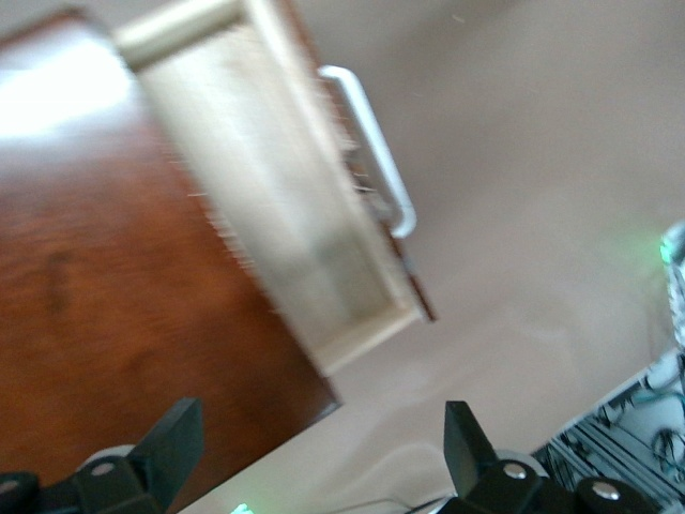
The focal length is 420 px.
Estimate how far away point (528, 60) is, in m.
0.552
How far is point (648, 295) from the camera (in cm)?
75.6
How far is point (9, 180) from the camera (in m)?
0.251
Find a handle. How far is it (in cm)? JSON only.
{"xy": [338, 75], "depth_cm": 35.2}
